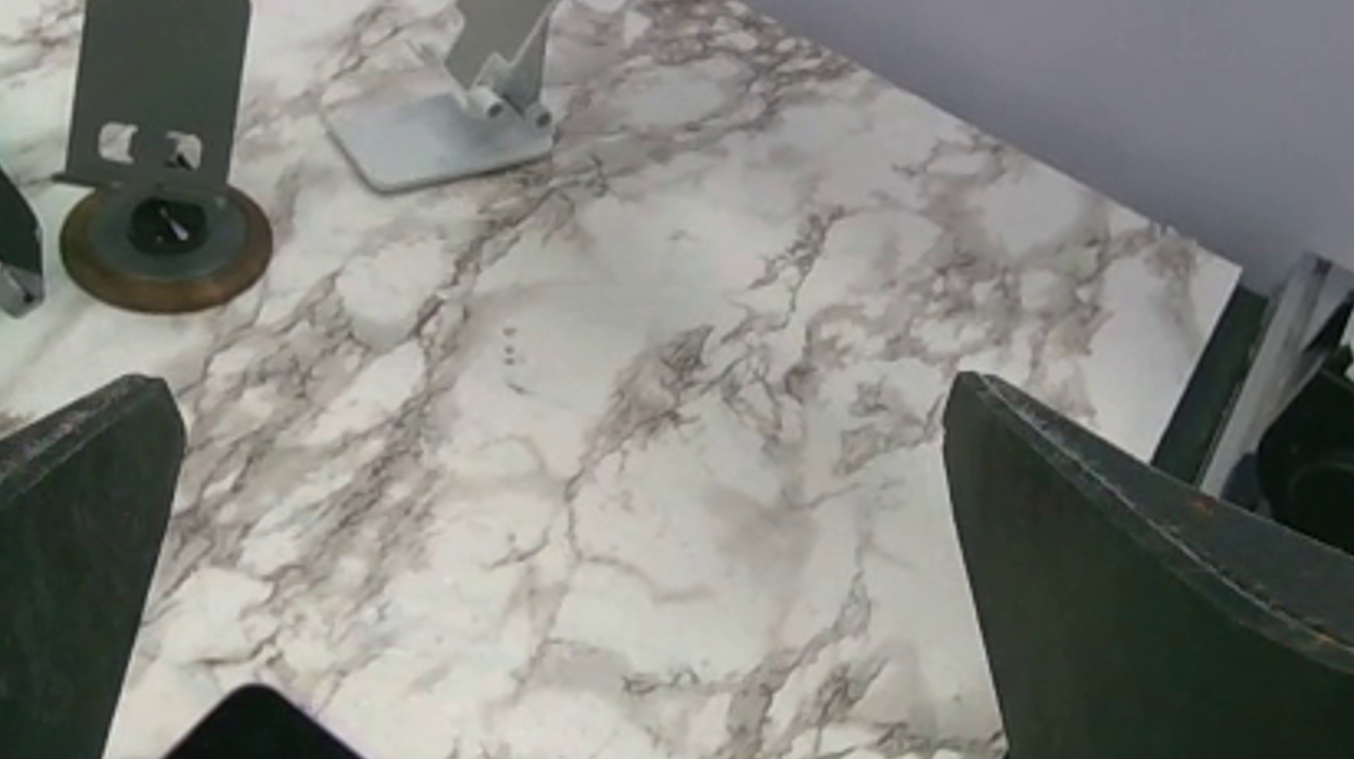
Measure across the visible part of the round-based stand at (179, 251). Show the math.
True span ≈ 9.0 cm
Opposite edges: (64, 251), (271, 251)
Apparent span = 271 - 64 = 207 px
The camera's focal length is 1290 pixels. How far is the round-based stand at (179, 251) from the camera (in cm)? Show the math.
Depth = focal length · true span / apparent span = 1290 · 9.0 / 207 = 56.1 cm
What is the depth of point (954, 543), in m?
0.562
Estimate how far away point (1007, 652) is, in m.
0.127
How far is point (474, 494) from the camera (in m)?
0.528
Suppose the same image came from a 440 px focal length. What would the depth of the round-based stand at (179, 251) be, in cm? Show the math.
Depth = focal length · true span / apparent span = 440 · 9.0 / 207 = 19.1 cm
